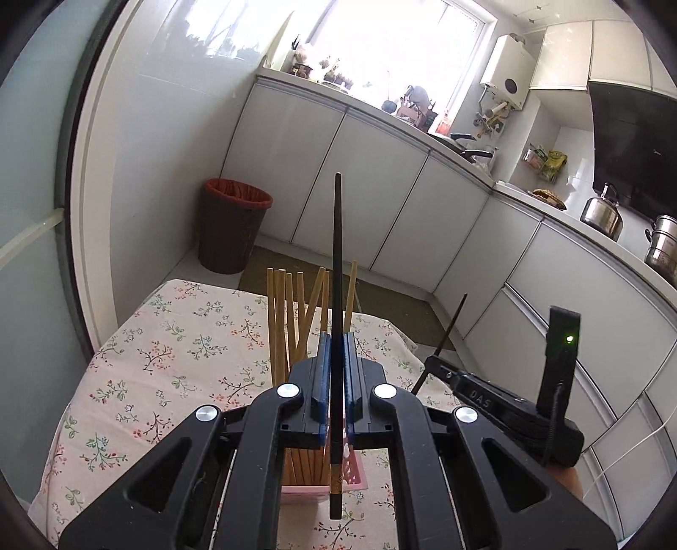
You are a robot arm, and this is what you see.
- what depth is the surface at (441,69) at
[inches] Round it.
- Looks like 51 inches.
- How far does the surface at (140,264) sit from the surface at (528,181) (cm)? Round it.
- The distance is about 198 centimeters.
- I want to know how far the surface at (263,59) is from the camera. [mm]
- Approximately 723 millimeters.
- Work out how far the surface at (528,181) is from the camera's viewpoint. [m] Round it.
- I'd say 1.27 meters.
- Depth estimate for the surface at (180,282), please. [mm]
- About 402 millimeters from the camera.
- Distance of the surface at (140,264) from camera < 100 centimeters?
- yes
